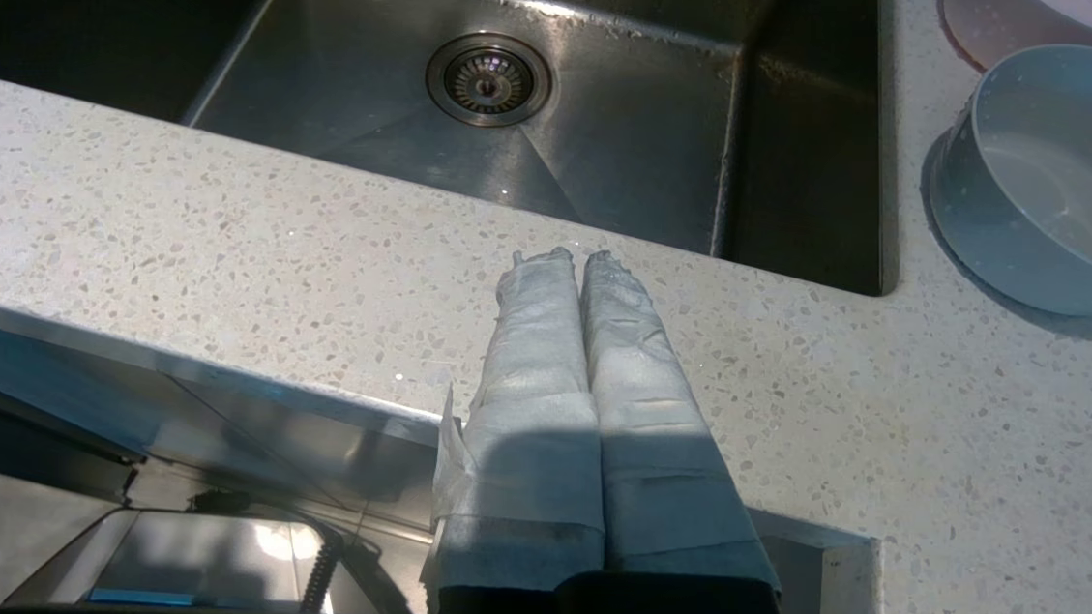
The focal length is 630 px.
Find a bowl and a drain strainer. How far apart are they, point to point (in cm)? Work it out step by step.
Bowl: pixel (1029, 175), depth ≈ 30.2 cm
Drain strainer: pixel (487, 76), depth ≈ 61.9 cm
Difference in the image plane ≈ 32.6 cm
Depth difference = 61.9 − 30.2 = 31.7 cm
Distance = √(difference in the image plane² + depth difference²) = √(32.6² + 31.7²) = 45.5 cm
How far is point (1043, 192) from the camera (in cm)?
29.8
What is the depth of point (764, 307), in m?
0.262
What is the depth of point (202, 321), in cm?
24.1
